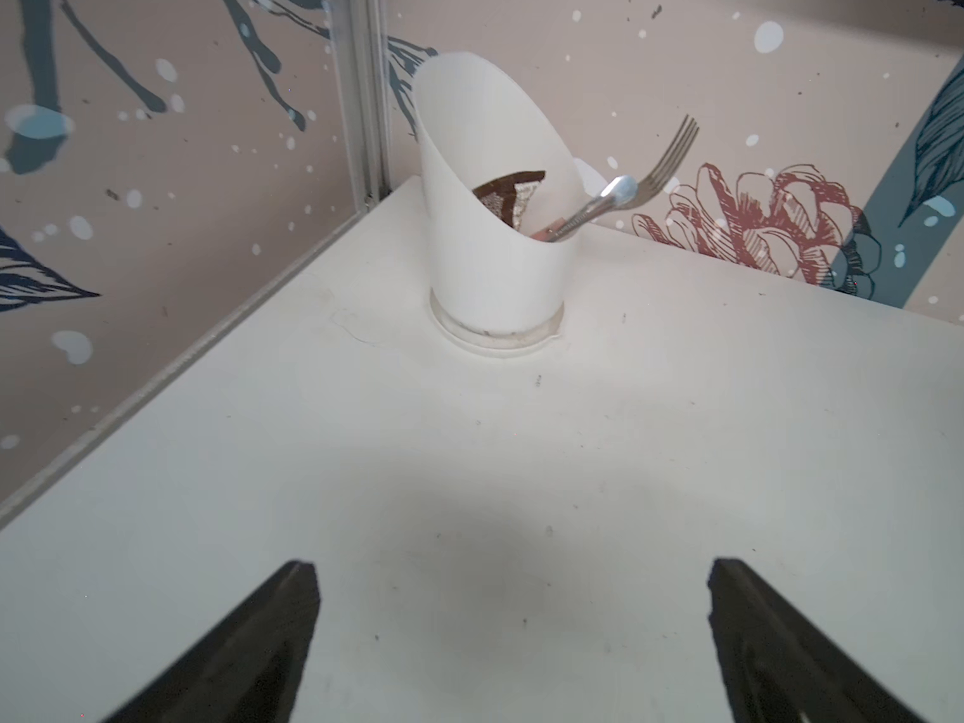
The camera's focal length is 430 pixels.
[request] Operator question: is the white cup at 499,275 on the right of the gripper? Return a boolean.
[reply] False
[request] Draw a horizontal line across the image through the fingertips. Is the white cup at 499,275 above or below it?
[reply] Above
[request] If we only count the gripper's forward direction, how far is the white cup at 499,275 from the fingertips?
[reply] 21.1 centimeters
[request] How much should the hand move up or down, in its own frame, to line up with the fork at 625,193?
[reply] Up 3.7 centimeters
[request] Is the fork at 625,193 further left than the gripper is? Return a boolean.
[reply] False
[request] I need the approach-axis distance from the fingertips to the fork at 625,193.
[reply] 23.6 centimeters
